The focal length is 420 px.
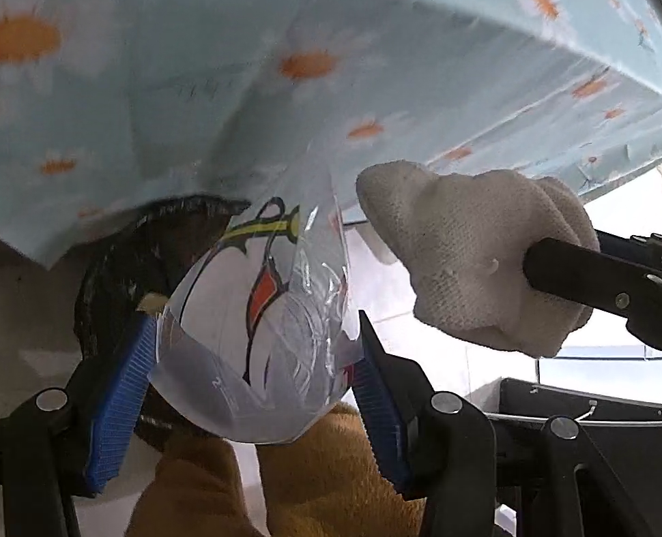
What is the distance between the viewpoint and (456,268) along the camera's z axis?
0.410 ft

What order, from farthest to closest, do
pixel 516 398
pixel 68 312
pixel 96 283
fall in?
pixel 516 398 > pixel 68 312 > pixel 96 283

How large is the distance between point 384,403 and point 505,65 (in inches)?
6.51

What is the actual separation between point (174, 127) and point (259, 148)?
67 mm

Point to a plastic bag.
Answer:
(257, 333)

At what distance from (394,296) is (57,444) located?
113.2cm

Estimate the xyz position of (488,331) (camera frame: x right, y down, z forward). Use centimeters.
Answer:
(5.5, 2.2, 13.8)

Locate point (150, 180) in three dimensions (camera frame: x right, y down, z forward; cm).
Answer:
(-13.0, -6.3, 28.1)

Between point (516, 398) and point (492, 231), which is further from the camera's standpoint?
point (516, 398)

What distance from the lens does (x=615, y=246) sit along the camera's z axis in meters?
0.144

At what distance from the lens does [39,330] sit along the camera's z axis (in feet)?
2.372

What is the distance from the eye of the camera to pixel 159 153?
0.733 ft

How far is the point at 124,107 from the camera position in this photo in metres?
0.147

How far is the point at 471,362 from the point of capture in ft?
4.263

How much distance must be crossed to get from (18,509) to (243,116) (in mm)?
184

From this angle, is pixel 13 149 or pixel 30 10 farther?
pixel 13 149

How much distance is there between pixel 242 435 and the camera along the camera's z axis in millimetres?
119

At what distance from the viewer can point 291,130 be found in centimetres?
22.1
